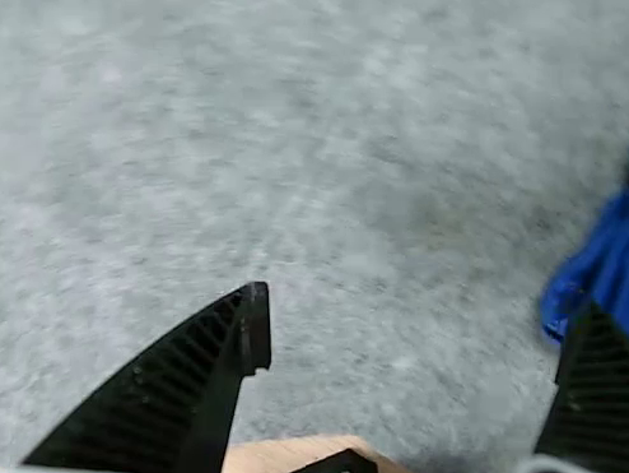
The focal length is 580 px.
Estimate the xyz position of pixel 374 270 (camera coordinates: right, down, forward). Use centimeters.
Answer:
(2.0, 1.1, 19.4)

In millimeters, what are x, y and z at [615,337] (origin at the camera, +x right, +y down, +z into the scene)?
(55, 18, 110)

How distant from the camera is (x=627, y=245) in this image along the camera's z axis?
0.189 m

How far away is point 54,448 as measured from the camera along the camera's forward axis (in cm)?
8.4

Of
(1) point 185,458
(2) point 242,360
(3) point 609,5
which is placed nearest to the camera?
(1) point 185,458

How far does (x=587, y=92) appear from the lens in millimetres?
176

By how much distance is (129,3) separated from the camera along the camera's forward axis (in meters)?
0.169

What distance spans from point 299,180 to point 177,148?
1.59 inches

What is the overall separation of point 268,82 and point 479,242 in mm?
85

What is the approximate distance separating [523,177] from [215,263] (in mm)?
103

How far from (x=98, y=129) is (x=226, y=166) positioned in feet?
0.138

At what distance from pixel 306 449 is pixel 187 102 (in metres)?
0.130

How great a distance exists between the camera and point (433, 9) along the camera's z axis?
0.169m

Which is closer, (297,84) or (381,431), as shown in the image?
(297,84)

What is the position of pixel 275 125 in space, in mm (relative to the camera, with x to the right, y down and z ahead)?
(-12, -35, 179)

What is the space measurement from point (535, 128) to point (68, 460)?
0.508 ft

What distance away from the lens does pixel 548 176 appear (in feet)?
0.602

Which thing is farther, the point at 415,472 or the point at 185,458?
the point at 415,472

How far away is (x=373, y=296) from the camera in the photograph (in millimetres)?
197

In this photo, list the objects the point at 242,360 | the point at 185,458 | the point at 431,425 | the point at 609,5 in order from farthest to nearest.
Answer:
1. the point at 431,425
2. the point at 609,5
3. the point at 242,360
4. the point at 185,458

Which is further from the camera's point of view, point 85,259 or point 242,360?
point 85,259

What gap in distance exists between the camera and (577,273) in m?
0.192

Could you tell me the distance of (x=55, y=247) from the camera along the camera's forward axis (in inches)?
7.63
